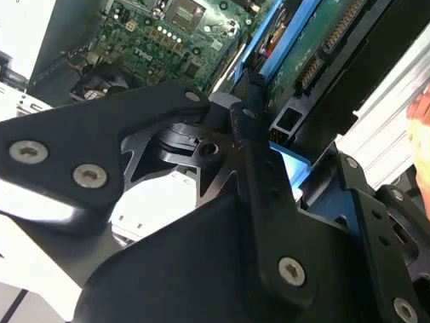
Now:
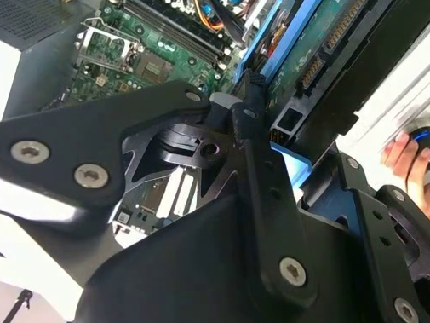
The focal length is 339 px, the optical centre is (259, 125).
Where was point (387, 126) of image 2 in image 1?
[415, 78]
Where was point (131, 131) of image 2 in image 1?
on the gripper
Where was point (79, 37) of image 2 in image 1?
out of view
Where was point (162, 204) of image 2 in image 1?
hidden
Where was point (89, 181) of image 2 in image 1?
on the gripper
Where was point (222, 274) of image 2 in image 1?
on the gripper
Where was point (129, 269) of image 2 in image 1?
on the gripper
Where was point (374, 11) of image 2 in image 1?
moved
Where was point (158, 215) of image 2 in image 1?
hidden
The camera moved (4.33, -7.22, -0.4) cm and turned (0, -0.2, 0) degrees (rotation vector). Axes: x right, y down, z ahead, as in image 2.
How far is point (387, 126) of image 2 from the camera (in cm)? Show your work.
In image 1: (415, 78)
Lens distortion: small
Without the rotation = (415, 78) rotated by (0, 0.2, 0) degrees = (416, 78)
Disparity in y = 78 - 126 = -48 px
Pixels from centre = 78 - 125 = -47 px
Depth = (focal length · move down - pixels from centre · move ahead) / disparity = (339 · (-7.22) - (-47) · (-0.4)) / (-48) = (-2447.58 - 18.8) / (-48) = -2466.38 / (-48) = 51.4 cm
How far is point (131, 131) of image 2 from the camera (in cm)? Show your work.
In image 1: it moves with the camera, so can't triangulate
Depth by eye ≈ 8.4 cm
